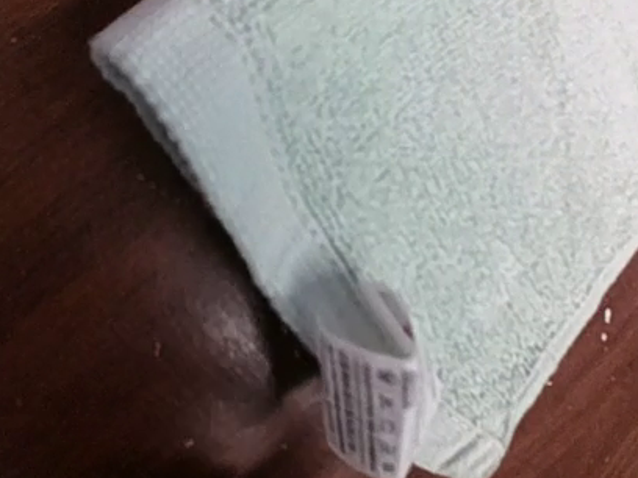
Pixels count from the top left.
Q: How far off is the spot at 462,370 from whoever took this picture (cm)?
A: 11.4 centimetres from the camera.
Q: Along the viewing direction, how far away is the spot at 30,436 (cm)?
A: The depth is 7.9 centimetres.
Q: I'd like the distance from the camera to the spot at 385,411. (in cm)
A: About 8.7 centimetres.
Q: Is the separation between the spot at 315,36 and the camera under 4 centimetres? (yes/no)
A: No
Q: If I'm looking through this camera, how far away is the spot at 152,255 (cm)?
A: It's roughly 8.6 centimetres from the lens.
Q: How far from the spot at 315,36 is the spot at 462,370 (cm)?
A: About 7.8 centimetres.
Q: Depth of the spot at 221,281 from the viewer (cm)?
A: Somewhere near 9.2 centimetres.
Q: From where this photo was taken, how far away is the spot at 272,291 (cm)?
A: Roughly 9.2 centimetres from the viewpoint.
